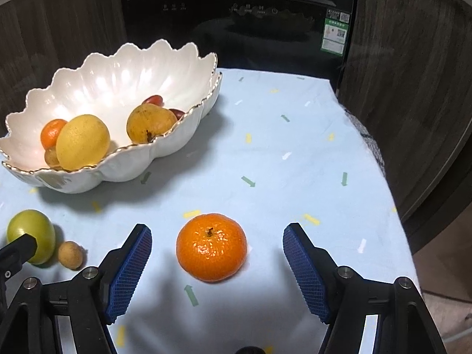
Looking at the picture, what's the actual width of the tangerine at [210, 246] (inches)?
1.8 inches or so.
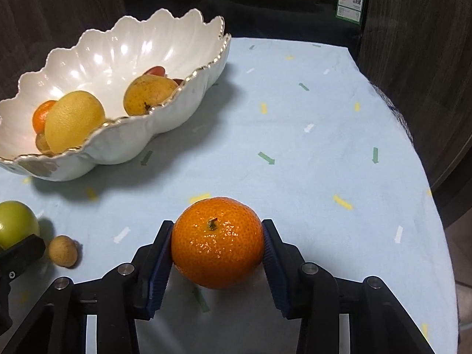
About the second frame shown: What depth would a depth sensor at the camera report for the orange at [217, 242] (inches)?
The camera is 3.6 inches from the orange at [217, 242].
